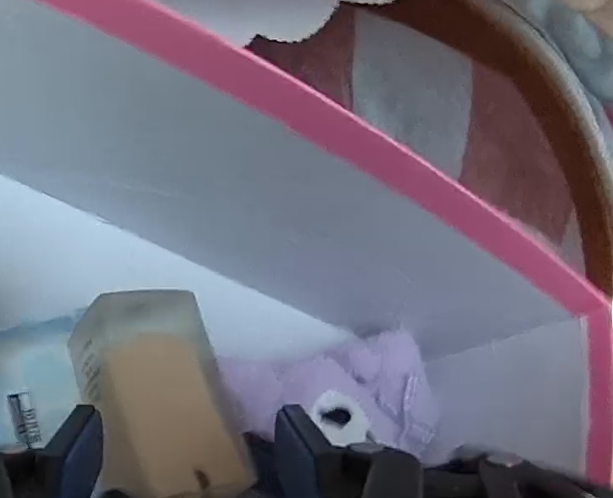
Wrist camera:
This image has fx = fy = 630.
**Question:** I need to know which is nearer the camera, the spot at pixel (28, 15) or the spot at pixel (472, 361). Answer in a sentence.
**Answer:** Between the spot at pixel (28, 15) and the spot at pixel (472, 361), the one more in the foreground is the spot at pixel (28, 15).

**Question:** Which of these two is further from the camera: the spot at pixel (513, 218), the spot at pixel (333, 252)? Answer in a sentence.
**Answer:** Seen from the camera, of the spot at pixel (513, 218) and the spot at pixel (333, 252) the further one is the spot at pixel (513, 218).

**Question:** What's the depth to the spot at pixel (184, 478) (inches)? A rough figure will do. Answer in a sentence.
**Answer:** The depth at the spot at pixel (184, 478) is 6 inches.

